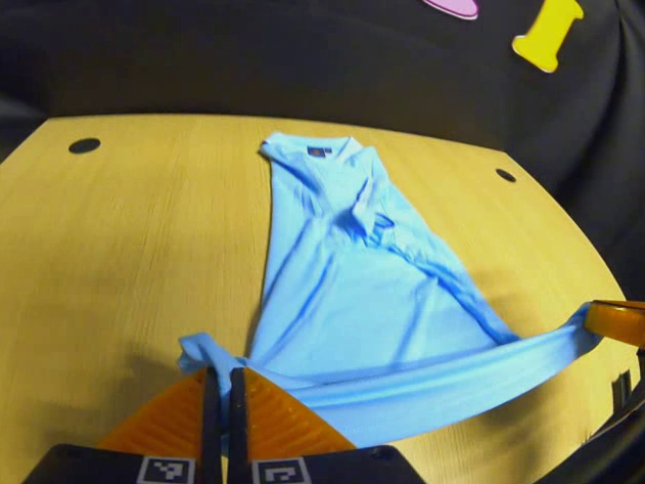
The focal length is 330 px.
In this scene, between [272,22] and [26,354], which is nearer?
[26,354]

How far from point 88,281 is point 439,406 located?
31.9 cm

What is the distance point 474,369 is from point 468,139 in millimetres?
668

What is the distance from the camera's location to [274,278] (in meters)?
0.294

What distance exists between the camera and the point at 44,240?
0.252 metres

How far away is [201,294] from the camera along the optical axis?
26.7cm

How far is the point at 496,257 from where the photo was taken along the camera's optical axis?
1.380ft

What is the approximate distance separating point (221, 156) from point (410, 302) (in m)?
0.335

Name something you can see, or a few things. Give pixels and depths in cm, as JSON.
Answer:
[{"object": "wooden table", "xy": [66, 282], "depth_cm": 23.0}, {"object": "light blue shirt", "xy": [353, 282], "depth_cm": 31.3}]

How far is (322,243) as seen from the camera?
0.338 meters

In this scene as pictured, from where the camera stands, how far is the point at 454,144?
717 mm

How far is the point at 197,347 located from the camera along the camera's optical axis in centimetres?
15.0

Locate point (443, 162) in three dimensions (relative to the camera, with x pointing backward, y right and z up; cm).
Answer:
(-61.4, 24.8, 17.1)

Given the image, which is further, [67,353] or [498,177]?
[498,177]

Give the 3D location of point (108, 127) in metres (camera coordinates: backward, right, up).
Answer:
(-0.454, -0.359, 0.229)

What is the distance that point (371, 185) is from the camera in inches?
17.96

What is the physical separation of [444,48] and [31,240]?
715 millimetres

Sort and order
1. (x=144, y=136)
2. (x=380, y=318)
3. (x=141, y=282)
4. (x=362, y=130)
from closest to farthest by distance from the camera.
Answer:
1. (x=141, y=282)
2. (x=380, y=318)
3. (x=144, y=136)
4. (x=362, y=130)
